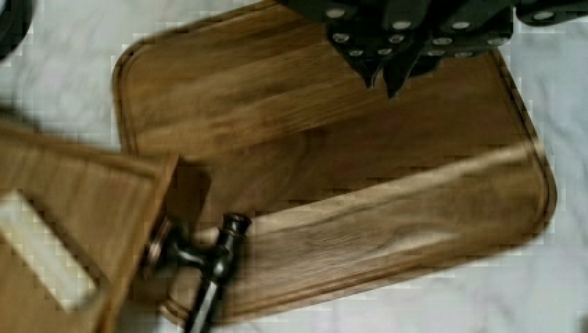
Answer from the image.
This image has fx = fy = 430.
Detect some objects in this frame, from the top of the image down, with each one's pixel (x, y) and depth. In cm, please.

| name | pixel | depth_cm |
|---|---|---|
| wooden cutting board | [347, 188] | 41.0 |
| wooden cutting board | [103, 206] | 40.0 |
| white rectangular block | [64, 278] | 35.2 |

